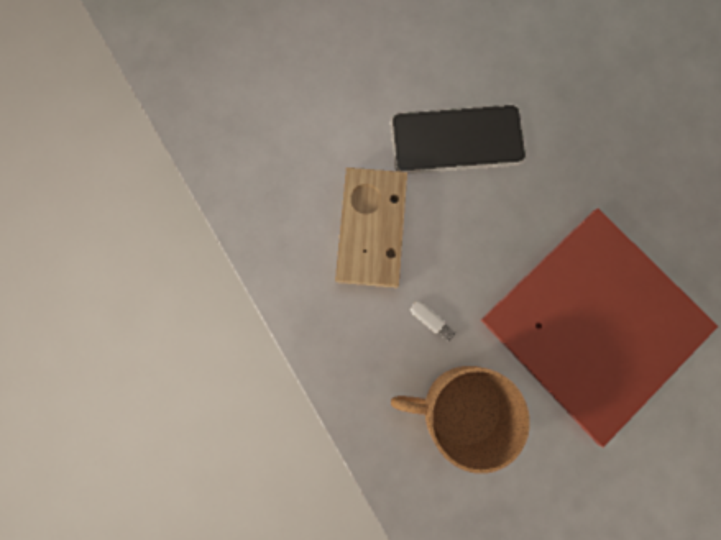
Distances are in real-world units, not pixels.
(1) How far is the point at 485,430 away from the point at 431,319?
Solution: 12.8 centimeters.
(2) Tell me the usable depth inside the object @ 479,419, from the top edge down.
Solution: 7.2 centimeters.
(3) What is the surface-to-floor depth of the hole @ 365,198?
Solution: 0.9 centimeters.
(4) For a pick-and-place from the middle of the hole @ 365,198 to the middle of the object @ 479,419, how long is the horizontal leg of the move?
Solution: 24.4 centimeters.
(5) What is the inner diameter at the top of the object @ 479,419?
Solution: 8.6 centimeters.
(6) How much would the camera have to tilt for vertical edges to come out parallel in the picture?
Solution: 84 degrees.
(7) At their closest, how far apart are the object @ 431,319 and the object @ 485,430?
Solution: 2.8 centimeters.
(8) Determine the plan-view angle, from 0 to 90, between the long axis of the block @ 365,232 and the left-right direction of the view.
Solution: 85 degrees.
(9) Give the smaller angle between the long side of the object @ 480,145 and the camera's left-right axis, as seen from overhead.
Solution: 5 degrees.
